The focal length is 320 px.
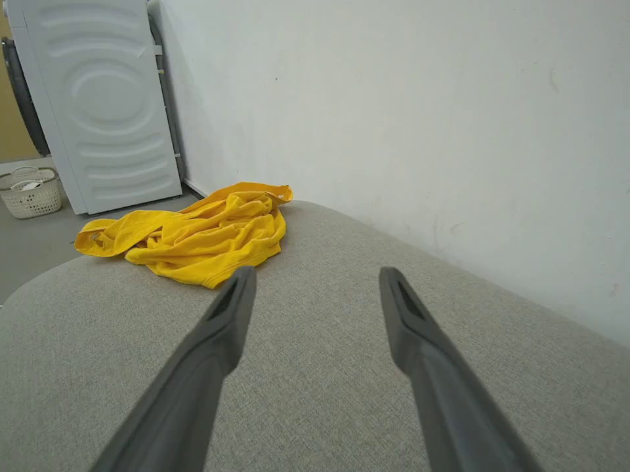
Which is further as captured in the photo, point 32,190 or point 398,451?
point 32,190

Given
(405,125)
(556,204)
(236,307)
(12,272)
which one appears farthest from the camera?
(12,272)

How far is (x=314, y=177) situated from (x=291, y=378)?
640 mm

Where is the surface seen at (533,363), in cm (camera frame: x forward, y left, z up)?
(26.9, -18.4, -10.8)

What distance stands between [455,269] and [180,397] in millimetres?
412

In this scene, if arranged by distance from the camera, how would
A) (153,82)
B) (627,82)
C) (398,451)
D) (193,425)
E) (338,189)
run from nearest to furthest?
(193,425) < (398,451) < (627,82) < (338,189) < (153,82)

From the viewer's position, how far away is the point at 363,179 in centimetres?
69.3

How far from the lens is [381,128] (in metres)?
0.614

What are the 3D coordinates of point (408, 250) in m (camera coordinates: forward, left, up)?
(0.465, -0.133, -0.020)

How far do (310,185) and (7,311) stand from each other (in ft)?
2.084

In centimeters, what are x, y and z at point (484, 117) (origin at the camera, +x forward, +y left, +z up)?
(45.8, -24.1, 17.0)

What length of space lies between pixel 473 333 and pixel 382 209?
40.4cm

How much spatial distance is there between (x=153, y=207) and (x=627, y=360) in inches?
67.64

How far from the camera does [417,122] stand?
548 mm

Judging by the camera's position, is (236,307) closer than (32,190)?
Yes

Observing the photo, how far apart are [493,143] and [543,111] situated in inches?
2.84

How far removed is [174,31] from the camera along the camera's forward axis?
129.6 centimetres

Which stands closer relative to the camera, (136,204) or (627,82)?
(627,82)

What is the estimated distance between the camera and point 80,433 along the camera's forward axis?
23.0cm

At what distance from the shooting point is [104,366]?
0.277m

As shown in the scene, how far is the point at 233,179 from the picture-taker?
49.32 inches

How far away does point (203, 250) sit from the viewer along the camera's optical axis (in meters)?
0.382

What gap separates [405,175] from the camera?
0.602 meters
